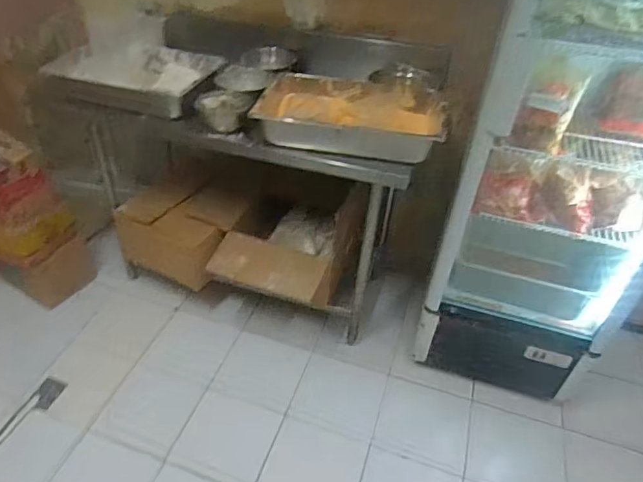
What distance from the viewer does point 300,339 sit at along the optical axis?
2.048 meters

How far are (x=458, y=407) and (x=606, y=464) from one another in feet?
1.790

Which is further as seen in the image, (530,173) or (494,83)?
(530,173)

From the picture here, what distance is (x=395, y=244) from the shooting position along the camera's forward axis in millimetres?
2189

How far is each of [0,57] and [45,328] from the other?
3.749ft

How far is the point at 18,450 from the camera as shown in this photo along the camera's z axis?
1.521 metres

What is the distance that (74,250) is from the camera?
1980mm

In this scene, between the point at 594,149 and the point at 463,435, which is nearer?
the point at 594,149

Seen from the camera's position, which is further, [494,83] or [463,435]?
[463,435]

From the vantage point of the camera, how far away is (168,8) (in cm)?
187.4

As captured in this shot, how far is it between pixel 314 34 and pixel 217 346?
1238 mm

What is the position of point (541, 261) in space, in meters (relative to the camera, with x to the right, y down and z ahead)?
(0.684, 0.068, 1.616)

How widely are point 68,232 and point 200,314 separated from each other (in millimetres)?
636

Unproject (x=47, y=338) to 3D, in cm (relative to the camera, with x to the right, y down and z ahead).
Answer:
(-122.6, 43.4, 208.8)

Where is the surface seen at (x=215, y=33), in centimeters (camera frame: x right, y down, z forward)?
(-40.9, -79.0, 188.4)

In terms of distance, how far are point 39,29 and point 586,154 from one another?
2.021 meters

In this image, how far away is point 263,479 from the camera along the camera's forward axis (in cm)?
159.3

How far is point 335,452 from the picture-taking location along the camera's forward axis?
169.8 centimetres

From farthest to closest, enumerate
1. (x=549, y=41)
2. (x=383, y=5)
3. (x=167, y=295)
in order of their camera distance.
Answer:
(x=167, y=295) > (x=383, y=5) > (x=549, y=41)

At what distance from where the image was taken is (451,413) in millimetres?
1820

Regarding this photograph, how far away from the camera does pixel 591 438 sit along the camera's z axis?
184.2 centimetres

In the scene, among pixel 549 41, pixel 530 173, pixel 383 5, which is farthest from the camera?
pixel 383 5

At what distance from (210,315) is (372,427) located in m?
0.805
